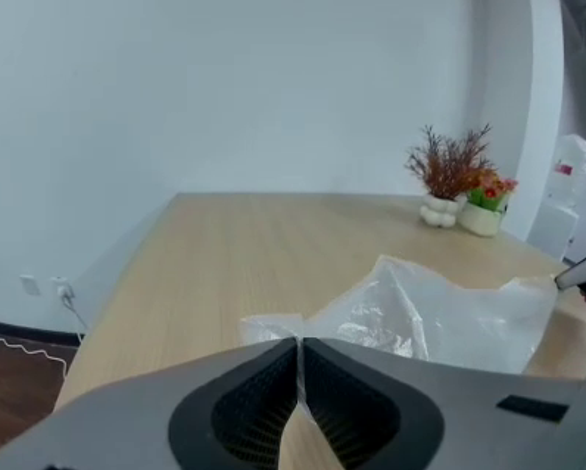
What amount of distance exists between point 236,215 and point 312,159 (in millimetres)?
378

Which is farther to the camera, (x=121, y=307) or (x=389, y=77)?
(x=389, y=77)

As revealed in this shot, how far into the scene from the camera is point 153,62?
488 millimetres

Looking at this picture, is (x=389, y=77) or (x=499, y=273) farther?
(x=389, y=77)

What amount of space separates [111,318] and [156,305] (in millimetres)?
56

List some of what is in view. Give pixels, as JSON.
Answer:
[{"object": "crumpled bag", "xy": [440, 316]}]

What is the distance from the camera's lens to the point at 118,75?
470 millimetres

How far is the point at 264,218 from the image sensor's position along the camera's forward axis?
20.68 inches

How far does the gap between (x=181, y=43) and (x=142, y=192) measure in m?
0.470

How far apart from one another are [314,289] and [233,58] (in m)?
0.684

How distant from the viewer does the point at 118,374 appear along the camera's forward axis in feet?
0.508

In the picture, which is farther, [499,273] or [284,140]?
[284,140]

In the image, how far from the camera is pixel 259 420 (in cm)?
7.4

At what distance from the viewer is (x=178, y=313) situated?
239 mm

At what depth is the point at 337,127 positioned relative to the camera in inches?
28.76

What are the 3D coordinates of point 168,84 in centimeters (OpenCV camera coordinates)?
(-36.9, -43.5, 53.0)

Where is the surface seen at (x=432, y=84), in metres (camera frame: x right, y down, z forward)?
(0.594, -0.645, 0.742)

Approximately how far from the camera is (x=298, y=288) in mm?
301
